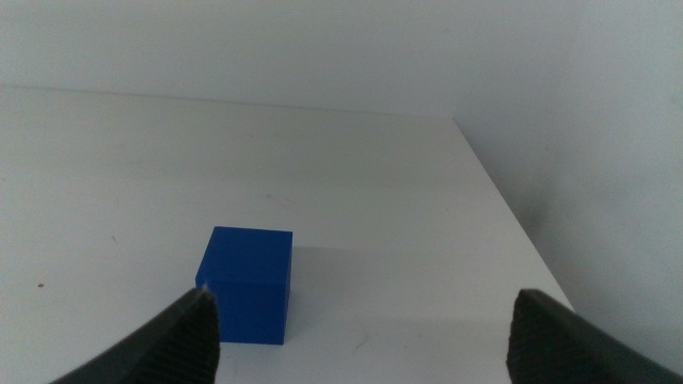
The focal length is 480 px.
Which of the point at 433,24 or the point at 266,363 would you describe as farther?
the point at 433,24

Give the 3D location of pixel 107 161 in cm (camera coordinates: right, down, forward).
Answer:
(-22.3, -3.2, 47.6)

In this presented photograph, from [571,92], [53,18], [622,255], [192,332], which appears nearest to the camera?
[192,332]

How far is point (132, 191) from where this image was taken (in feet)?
1.421

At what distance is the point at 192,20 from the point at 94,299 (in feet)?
1.287

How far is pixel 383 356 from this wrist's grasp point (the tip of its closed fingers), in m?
0.190

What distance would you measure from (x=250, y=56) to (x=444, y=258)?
0.375 metres

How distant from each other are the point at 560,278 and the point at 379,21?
40.2 cm

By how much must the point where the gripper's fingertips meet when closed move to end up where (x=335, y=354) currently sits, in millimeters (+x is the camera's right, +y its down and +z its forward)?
(-7, 65, 175)

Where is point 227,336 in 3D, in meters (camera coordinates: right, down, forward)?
(-0.064, 0.086, 0.291)

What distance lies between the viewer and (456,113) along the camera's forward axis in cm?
66.3

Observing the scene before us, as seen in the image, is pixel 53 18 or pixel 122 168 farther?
pixel 53 18

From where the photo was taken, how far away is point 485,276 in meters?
0.372

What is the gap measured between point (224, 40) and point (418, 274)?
1.312 feet

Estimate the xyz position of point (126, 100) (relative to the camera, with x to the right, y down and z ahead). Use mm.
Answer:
(-266, -120, 620)

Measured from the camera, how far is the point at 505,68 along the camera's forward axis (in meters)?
0.635

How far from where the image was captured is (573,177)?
61.1 centimetres

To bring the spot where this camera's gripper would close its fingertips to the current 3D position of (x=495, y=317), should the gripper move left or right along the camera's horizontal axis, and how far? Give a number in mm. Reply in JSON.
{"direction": "right", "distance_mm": 104}

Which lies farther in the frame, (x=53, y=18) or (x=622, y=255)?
(x=53, y=18)

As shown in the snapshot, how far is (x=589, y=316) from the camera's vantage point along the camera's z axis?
56.4 cm

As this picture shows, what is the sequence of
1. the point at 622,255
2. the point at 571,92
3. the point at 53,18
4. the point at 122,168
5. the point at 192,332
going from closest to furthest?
the point at 192,332 < the point at 122,168 < the point at 622,255 < the point at 53,18 < the point at 571,92

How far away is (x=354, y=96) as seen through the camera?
0.645 meters

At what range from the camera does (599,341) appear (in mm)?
89

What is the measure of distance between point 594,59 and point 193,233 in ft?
1.652

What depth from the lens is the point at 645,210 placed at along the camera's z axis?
0.486m

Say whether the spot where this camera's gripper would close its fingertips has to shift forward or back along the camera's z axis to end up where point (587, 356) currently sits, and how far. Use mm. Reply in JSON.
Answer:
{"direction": "back", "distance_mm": 33}

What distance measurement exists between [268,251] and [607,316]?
42.8 centimetres
